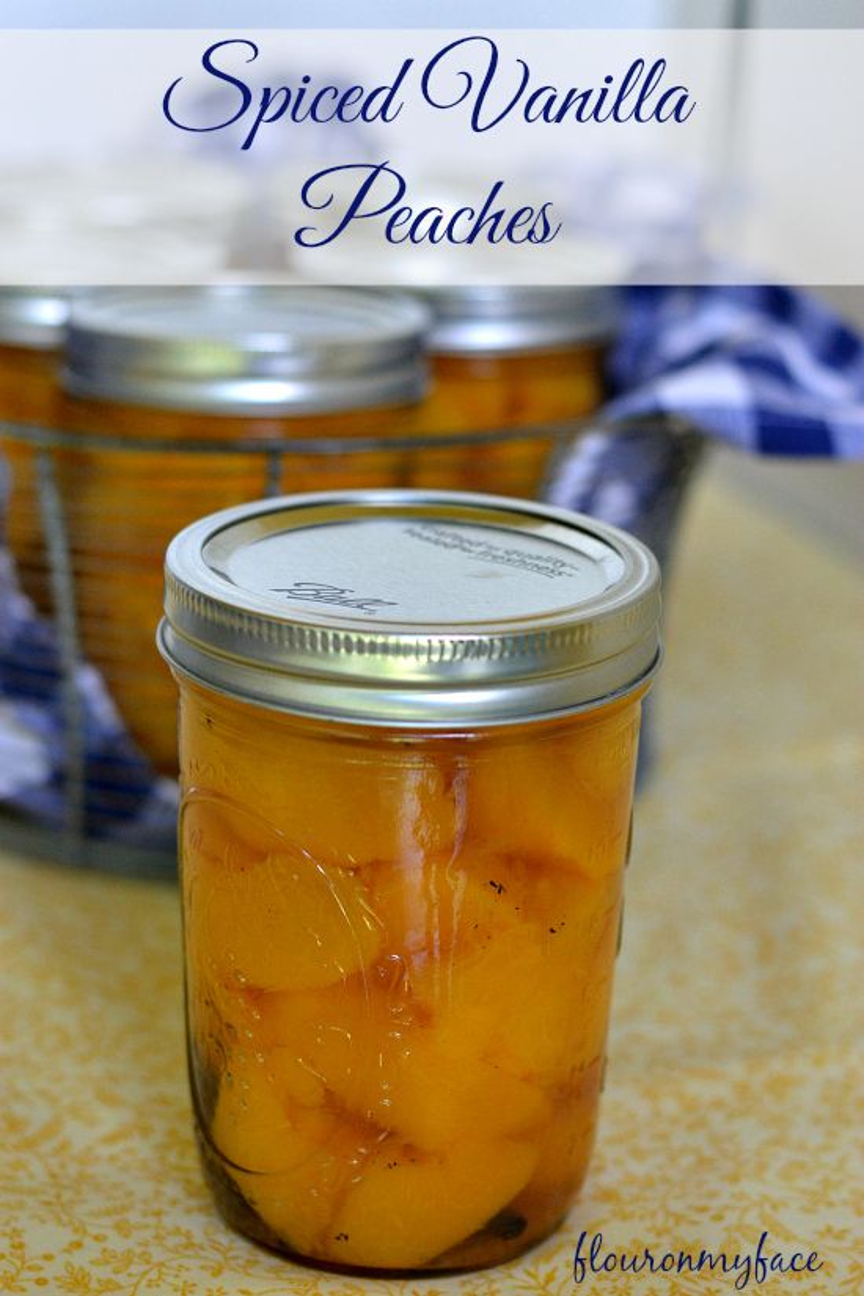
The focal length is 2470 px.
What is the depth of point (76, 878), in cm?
64.8
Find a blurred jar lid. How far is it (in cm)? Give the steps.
Location: (248, 349)
Edges: (69, 346), (421, 352)
Size in the image = sqrt((421 - 69)^2 + (352 - 346)^2) = 352 px
Physical size: about 8.7 cm
Distance from the camera = focal length * physical size / size in the image = 2470 * 8.7 / 352 = 61.0 cm
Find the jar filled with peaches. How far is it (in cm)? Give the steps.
Location: (406, 861)
Edges: (387, 1270), (412, 490)
Size in the image = sqrt((412 - 387)^2 + (1270 - 490)^2) = 780 px
Physical size: about 14.5 cm
Distance from the camera = focal length * physical size / size in the image = 2470 * 14.5 / 780 = 45.9 cm
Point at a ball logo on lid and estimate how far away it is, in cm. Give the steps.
Location: (333, 596)
Edges: (270, 586), (396, 607)
Size in the image = sqrt((396 - 270)^2 + (607 - 586)^2) = 128 px
Physical size: about 2.4 cm
Distance from the camera = focal length * physical size / size in the image = 2470 * 2.4 / 128 = 46.3 cm
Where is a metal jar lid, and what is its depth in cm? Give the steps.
Location: (413, 608)
Edges: (168, 599), (658, 618)
Size in the image = sqrt((658 - 168)^2 + (618 - 599)^2) = 490 px
Physical size: about 9.1 cm
Distance from the camera = focal length * physical size / size in the image = 2470 * 9.1 / 490 = 45.9 cm
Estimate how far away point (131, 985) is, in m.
0.59
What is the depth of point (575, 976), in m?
0.47
